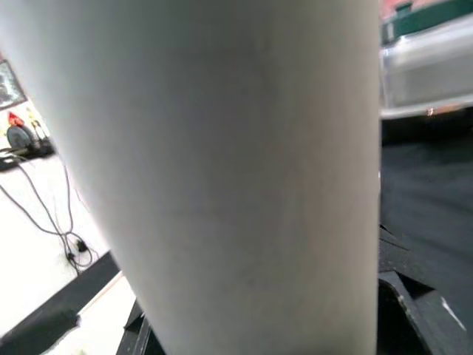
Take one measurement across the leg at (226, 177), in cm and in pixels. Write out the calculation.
Actual span: about 5.9 cm
Endpoints: (73, 177), (378, 177)
Span in pixels = 378 - 73 = 305 px
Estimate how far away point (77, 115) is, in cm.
4.7
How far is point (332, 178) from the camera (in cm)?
5.2
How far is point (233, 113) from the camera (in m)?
0.044
